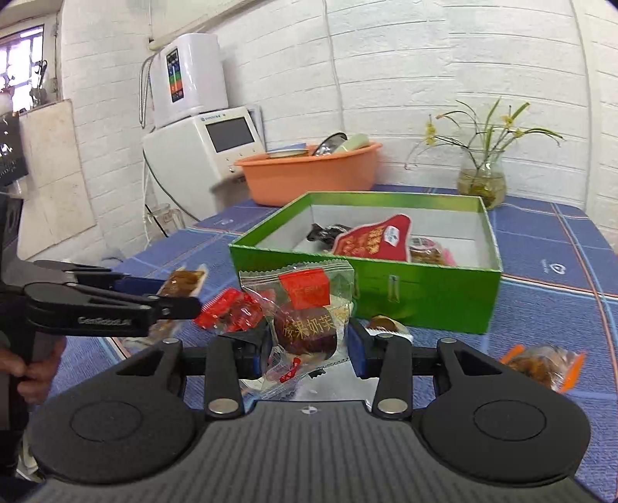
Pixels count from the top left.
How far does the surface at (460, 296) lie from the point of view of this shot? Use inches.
The surface at (460, 296) sits about 8.6in away.

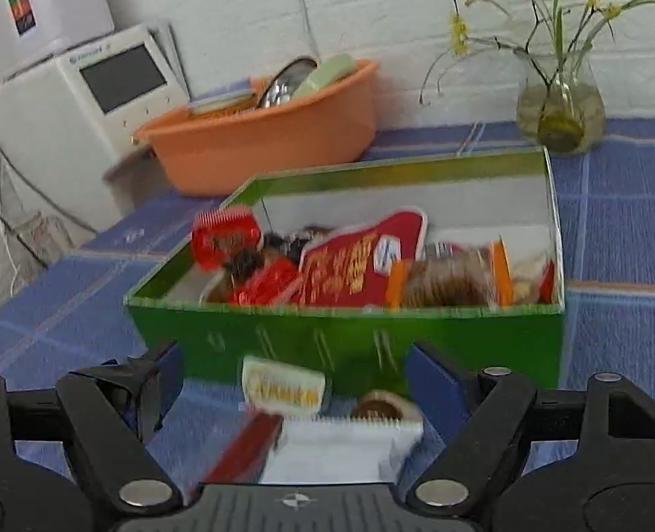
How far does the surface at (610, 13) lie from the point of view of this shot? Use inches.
The surface at (610, 13) sits about 16.7in away.

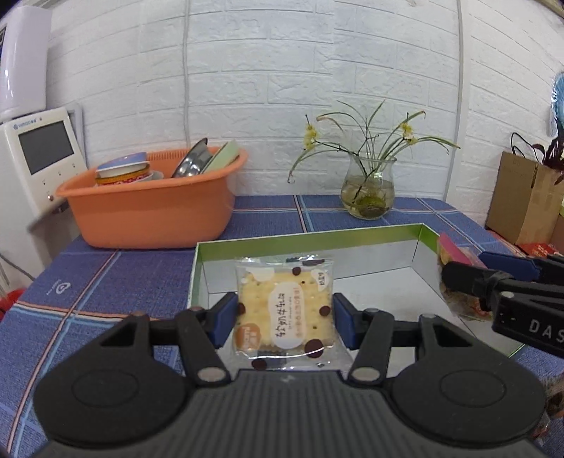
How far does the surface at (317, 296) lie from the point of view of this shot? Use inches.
The surface at (317, 296) sits about 5.9in away.

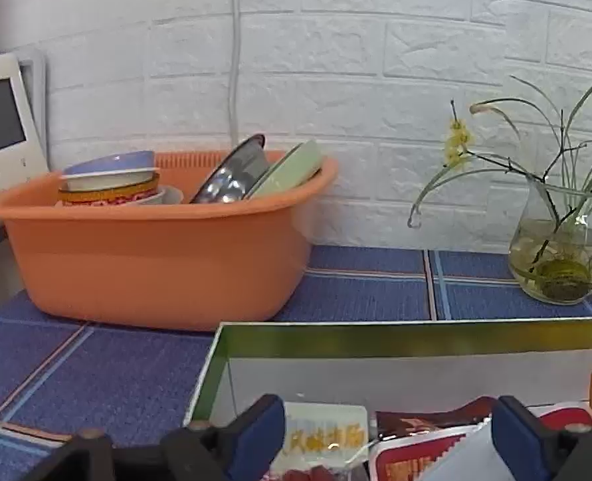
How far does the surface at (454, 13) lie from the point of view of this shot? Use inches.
The surface at (454, 13) sits about 20.0in away.

